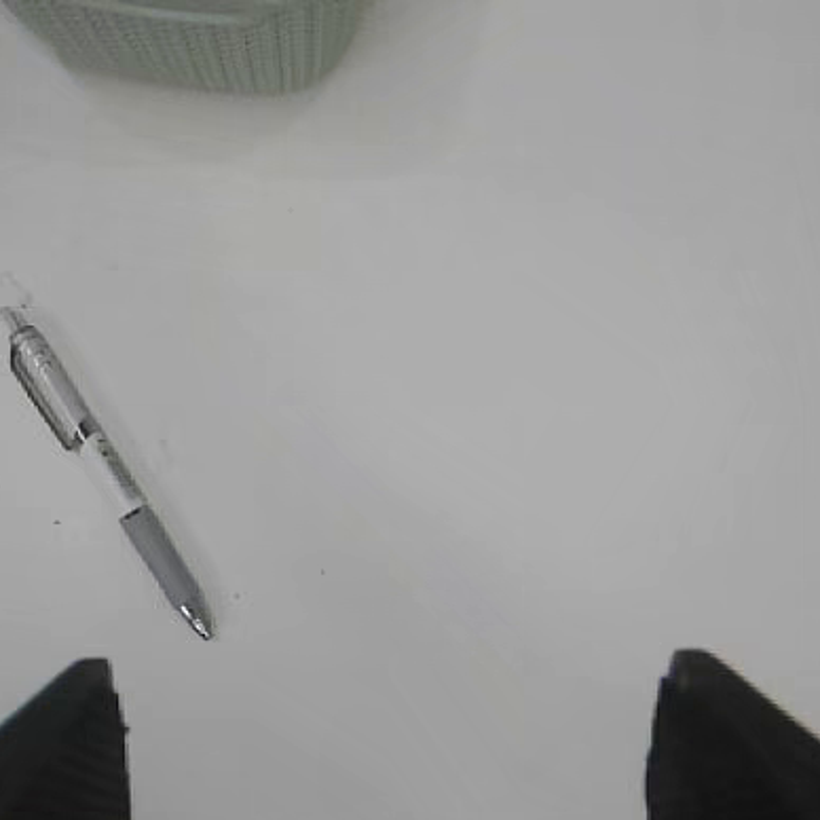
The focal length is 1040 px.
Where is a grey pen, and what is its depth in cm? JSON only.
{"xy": [34, 360], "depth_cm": 39.8}
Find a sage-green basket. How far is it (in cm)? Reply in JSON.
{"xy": [258, 47], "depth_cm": 37.0}
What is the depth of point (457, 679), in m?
0.395
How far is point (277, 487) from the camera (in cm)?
40.3
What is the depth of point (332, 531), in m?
0.401
